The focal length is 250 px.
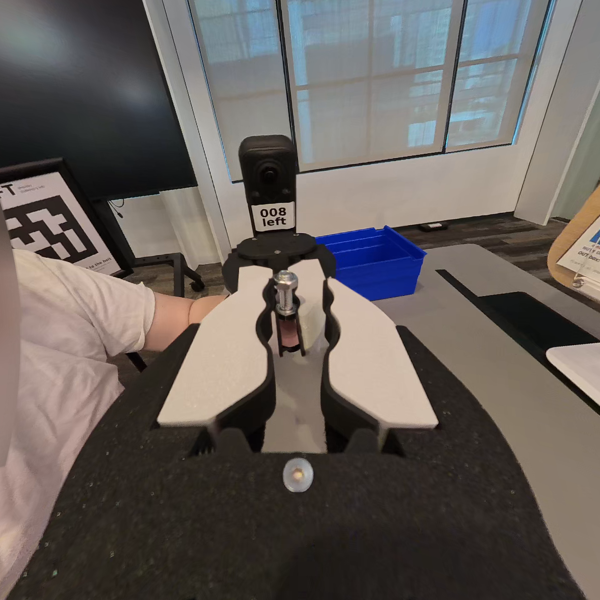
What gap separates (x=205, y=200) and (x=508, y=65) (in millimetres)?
3059

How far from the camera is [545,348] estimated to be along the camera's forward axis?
1.328ft

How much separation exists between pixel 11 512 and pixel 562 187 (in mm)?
4085

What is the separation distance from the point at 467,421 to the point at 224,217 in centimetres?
304.1

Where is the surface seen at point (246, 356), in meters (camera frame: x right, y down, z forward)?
(-0.017, 0.018, 0.079)

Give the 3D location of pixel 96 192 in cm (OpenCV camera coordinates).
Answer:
(-114.5, -60.7, 141.8)

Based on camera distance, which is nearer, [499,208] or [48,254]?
[48,254]

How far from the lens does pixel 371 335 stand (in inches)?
3.49

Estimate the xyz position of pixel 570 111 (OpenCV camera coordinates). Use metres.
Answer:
(2.419, -1.684, 2.252)

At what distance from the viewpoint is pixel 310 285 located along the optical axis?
0.580 ft

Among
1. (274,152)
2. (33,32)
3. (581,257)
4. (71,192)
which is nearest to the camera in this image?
(274,152)

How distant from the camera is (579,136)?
220.9cm

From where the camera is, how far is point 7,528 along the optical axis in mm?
216

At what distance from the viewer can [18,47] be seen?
1.099 m

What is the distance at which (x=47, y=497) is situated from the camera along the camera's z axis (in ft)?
0.823

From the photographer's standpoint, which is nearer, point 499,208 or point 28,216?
point 28,216

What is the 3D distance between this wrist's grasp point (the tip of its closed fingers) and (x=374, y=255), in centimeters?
63.2

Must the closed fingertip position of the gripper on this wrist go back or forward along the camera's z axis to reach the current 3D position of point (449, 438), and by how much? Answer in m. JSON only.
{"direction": "back", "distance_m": 0.084}

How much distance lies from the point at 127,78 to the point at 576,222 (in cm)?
175.0

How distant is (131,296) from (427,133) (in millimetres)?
3177

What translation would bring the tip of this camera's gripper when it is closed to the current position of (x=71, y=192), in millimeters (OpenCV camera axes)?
(-544, -247, 457)

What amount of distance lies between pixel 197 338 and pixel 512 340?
0.525 metres

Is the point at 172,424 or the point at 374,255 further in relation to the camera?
the point at 374,255

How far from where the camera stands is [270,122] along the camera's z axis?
8.029 ft

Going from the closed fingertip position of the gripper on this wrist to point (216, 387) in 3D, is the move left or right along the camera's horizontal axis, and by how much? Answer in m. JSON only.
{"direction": "left", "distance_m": 0.023}

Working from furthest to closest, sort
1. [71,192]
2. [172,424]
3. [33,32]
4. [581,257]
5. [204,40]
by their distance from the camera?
[204,40] > [33,32] > [71,192] > [581,257] > [172,424]

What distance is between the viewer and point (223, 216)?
2800 millimetres
